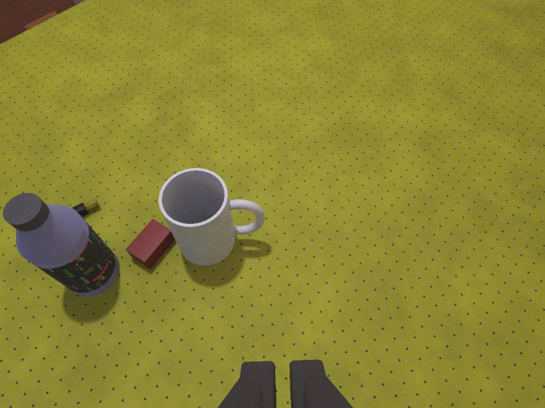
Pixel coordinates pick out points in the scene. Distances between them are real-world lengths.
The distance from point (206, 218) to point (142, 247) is 3.3 in.
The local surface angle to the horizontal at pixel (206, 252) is 90°.
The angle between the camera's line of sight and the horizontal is 60°.
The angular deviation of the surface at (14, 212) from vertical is 90°.
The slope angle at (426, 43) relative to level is 0°.
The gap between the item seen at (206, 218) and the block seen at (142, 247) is 0.2 in.
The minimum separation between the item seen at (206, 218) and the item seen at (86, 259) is 2.8 in.
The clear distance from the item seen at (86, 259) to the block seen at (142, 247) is 0.6 in.
